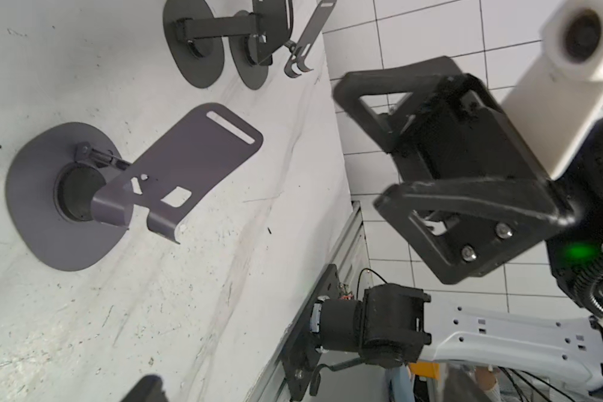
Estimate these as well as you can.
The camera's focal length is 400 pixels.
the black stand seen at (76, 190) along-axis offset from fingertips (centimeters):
15.7
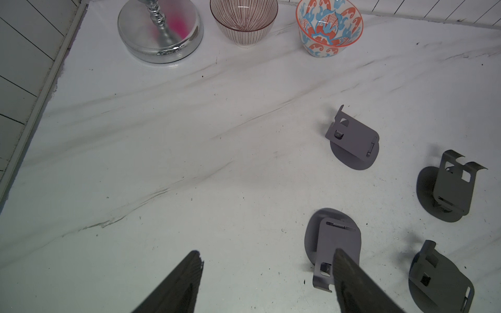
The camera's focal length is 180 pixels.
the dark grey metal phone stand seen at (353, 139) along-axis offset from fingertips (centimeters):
20.1
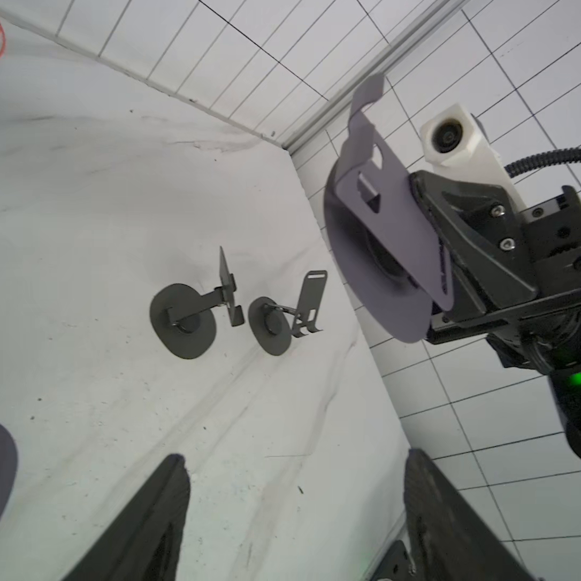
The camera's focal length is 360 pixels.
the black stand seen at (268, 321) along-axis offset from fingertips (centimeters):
36.5
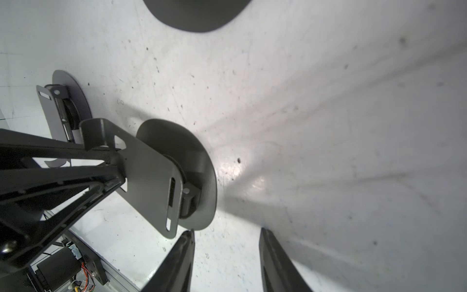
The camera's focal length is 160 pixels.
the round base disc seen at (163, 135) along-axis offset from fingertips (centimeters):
4.1
